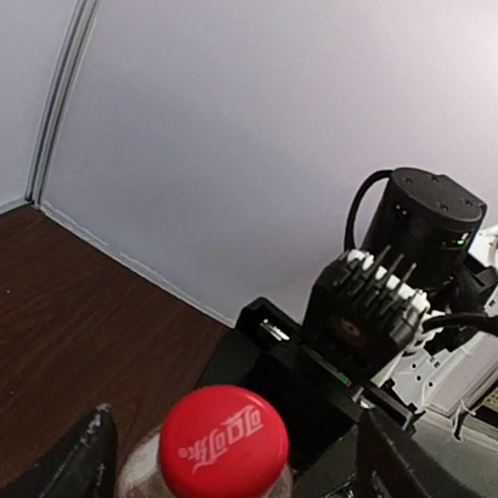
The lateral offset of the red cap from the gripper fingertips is 0.3 centimetres left.
